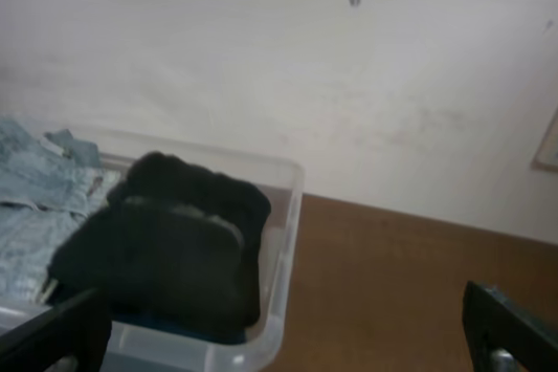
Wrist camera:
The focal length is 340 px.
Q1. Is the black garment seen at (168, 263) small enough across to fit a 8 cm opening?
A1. no

